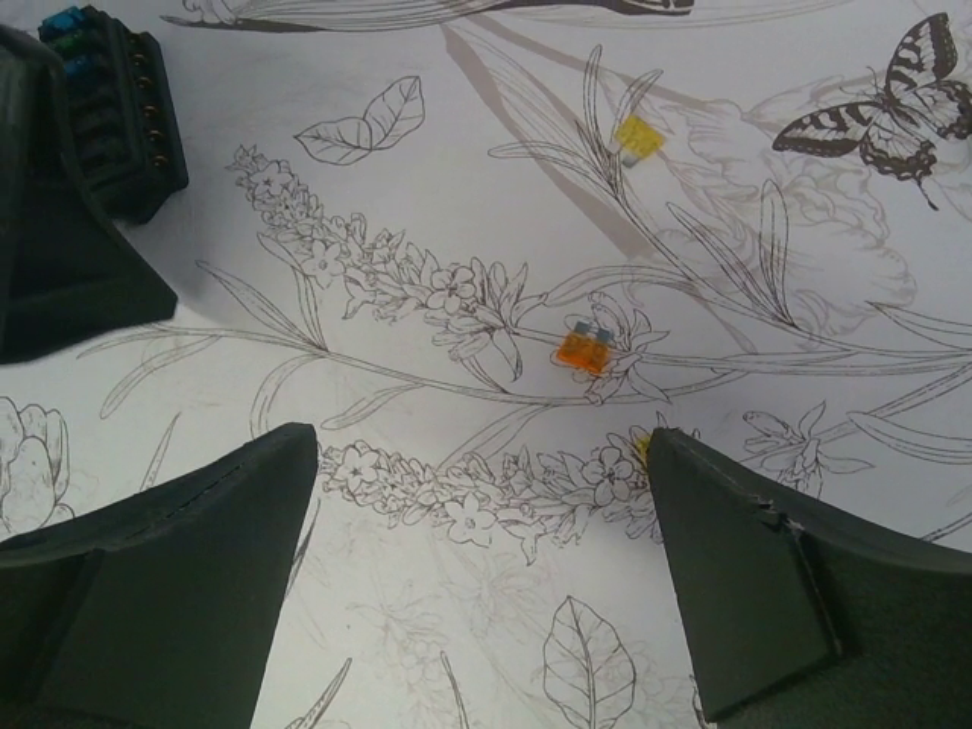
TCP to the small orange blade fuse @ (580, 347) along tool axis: 77mm
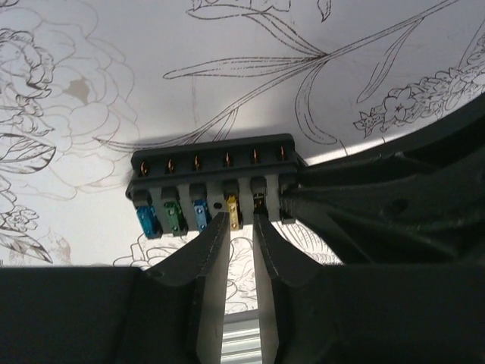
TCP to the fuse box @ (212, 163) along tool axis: 32mm
